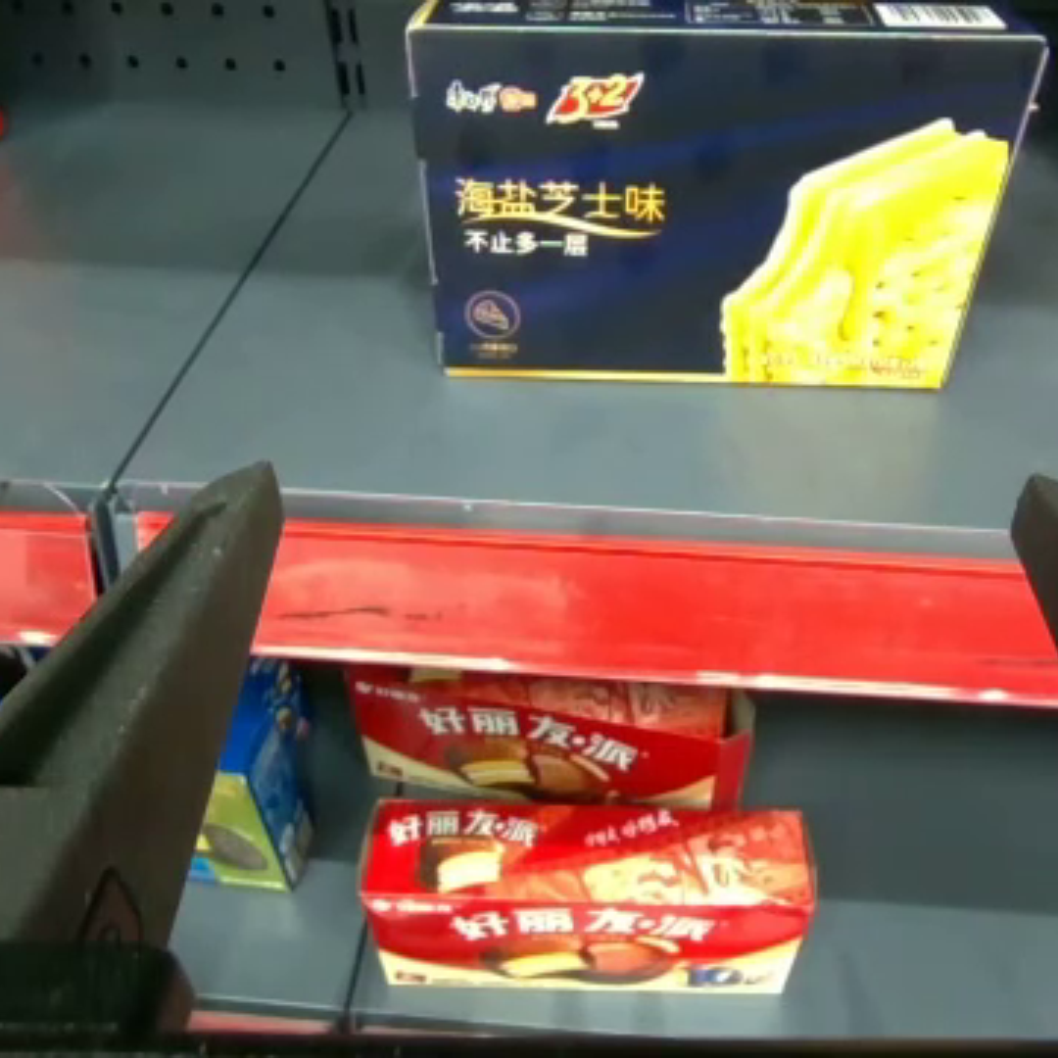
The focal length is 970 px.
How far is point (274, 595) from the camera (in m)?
0.275
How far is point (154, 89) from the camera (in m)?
0.478
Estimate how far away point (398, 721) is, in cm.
61.8
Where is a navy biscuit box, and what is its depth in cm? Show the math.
Position in the image: (724, 192)
Opposite edges: (424, 195), (1003, 195)
Apparent size = 1003 - 424 = 579 px
Actual size: about 16.8 cm
Depth = focal length * actual size / apparent size = 970 * 16.8 / 579 = 28.1 cm
